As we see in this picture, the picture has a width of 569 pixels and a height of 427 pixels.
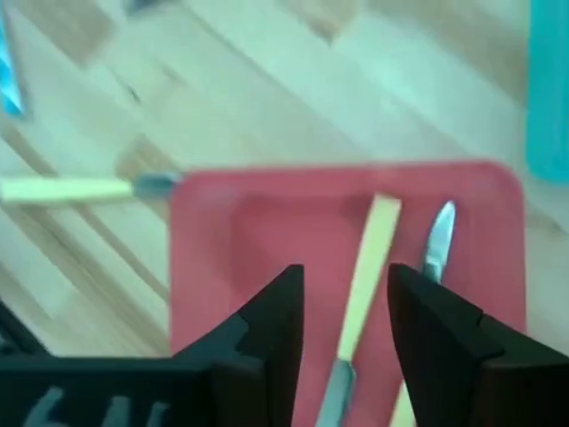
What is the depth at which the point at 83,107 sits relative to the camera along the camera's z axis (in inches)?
12.30

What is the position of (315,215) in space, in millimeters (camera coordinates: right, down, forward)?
(22, 1, 265)

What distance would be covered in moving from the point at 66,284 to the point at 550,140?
0.35m

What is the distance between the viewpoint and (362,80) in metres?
0.26

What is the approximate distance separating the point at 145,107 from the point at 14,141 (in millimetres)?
119

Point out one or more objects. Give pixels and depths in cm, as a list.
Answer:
- red tray (247, 239): 27.6 cm
- yellow-handled knife (366, 285): 24.5 cm

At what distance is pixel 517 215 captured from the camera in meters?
0.23

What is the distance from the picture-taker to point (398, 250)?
25.1cm

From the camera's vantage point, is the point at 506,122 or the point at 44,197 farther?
the point at 44,197

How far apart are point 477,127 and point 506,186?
0.141ft

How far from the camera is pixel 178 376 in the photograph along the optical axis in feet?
0.12

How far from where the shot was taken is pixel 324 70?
269 millimetres

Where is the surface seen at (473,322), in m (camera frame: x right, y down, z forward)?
(0.035, 0.020, 0.068)

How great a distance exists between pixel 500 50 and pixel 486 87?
0.03 metres

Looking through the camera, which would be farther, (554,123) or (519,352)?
(554,123)

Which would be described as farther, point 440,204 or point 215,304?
point 215,304

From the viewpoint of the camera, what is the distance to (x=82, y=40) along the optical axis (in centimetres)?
31.6

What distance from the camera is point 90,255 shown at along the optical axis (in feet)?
1.00
